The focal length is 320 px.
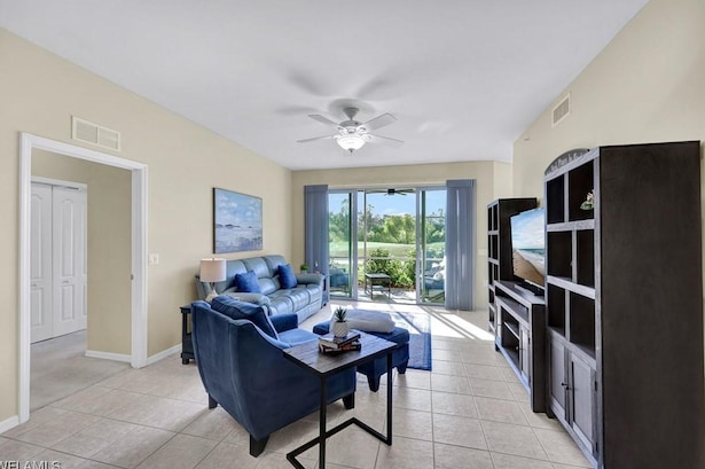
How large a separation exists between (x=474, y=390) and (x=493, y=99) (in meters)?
2.84

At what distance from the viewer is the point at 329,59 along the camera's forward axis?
2.51m

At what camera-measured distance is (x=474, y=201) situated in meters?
5.90

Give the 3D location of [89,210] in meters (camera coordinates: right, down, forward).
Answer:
(-2.97, -0.27, 3.53)

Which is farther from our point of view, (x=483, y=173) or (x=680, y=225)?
(x=483, y=173)

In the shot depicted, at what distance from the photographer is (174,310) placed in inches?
145

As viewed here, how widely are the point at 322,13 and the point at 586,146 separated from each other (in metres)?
2.30

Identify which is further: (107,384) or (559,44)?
(107,384)

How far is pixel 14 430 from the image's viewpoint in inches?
86.2

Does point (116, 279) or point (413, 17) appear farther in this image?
point (116, 279)

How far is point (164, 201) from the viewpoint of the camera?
11.6 ft

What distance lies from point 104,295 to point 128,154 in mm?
1605

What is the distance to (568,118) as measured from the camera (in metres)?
2.95

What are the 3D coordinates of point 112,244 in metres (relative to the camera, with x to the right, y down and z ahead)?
(-2.63, 0.11, 3.42)

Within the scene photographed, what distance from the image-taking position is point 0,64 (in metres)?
2.17

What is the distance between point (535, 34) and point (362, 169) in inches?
173

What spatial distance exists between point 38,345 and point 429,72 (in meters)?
5.47

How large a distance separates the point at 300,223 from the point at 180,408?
15.3 ft

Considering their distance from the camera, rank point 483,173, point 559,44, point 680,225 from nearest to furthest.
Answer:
point 680,225 < point 559,44 < point 483,173

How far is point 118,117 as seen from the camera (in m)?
3.01

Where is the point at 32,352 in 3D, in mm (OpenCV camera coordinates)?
(-3767, 1390, 3652)

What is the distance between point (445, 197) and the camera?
620 cm

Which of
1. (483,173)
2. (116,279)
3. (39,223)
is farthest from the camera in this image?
(483,173)
